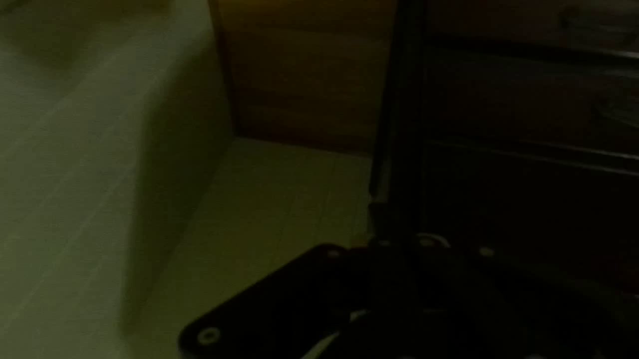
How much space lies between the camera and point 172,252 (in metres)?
0.881

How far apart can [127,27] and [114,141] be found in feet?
0.650

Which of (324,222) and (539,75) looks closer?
(539,75)

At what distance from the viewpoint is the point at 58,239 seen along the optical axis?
0.568 m

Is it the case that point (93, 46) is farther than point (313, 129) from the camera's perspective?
No

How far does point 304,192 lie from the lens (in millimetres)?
1016

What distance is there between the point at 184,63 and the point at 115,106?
8.62 inches

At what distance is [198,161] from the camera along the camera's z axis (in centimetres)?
94.2

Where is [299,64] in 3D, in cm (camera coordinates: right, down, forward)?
(-5.2, -29.2, 91.2)

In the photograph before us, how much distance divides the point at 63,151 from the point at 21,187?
0.079m

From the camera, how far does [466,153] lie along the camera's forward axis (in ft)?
1.034

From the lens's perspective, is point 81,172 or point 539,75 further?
point 81,172

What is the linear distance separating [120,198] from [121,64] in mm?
244

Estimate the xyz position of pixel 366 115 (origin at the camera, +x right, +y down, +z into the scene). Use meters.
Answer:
(0.124, -0.177, 0.980)

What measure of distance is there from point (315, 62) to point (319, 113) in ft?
0.506

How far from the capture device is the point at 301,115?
1030mm

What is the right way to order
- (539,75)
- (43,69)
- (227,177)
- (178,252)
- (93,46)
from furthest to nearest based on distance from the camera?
(227,177) > (178,252) > (93,46) > (43,69) > (539,75)

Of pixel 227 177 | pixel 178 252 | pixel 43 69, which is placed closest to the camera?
pixel 43 69

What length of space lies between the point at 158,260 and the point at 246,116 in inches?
18.39

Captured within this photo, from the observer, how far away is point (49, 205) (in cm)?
54.4

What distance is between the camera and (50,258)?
560 millimetres

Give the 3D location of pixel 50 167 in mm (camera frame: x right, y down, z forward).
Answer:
(-393, -20, 533)

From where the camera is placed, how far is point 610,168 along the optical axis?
0.314m
